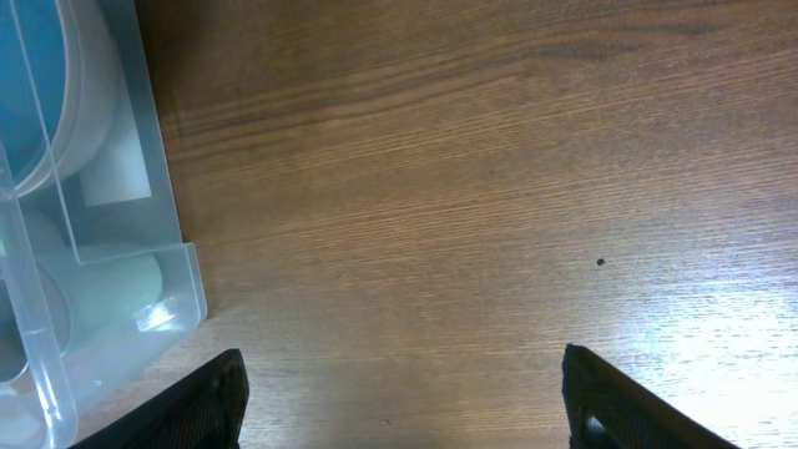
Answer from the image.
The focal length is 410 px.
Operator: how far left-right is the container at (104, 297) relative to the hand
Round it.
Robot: Left: 19cm
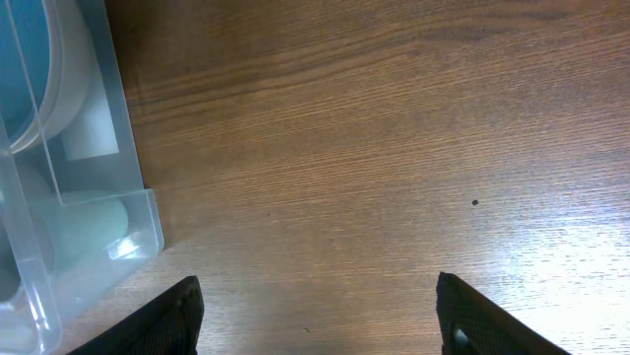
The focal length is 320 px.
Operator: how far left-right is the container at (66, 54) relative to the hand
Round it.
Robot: Left: 20cm
